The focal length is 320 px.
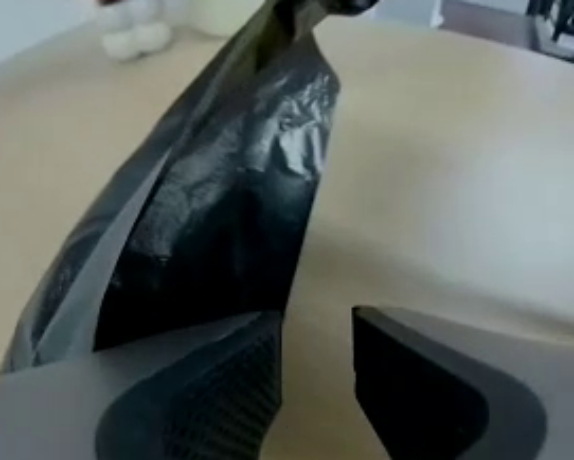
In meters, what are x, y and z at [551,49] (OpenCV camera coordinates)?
(2.344, -1.468, 1.960)

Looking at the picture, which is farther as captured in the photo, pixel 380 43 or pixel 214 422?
pixel 380 43

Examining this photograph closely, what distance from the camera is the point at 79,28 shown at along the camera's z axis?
509mm

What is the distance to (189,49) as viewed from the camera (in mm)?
381

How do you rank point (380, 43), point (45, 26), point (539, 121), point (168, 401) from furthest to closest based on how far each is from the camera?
point (45, 26), point (380, 43), point (539, 121), point (168, 401)

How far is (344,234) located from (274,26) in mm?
121

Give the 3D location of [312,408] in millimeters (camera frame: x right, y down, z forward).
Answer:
(10, 78, 137)

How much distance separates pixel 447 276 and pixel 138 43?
441mm

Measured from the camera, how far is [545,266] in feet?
0.531

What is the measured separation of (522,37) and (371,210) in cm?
378.4

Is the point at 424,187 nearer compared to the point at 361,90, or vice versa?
the point at 424,187

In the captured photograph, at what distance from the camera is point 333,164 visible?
0.226 m

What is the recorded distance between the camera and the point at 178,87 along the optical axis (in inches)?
12.52

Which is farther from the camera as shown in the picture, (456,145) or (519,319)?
(456,145)

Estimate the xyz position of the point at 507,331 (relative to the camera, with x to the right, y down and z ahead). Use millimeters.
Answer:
(110, 57, 145)

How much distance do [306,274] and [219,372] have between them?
0.311 ft

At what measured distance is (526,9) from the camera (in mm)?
2691

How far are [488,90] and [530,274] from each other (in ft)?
0.733

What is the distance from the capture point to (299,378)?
0.477 feet

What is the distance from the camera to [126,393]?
0.069 m

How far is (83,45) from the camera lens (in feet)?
1.451

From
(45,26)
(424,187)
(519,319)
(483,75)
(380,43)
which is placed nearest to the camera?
(519,319)

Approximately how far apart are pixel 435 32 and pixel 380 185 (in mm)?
344
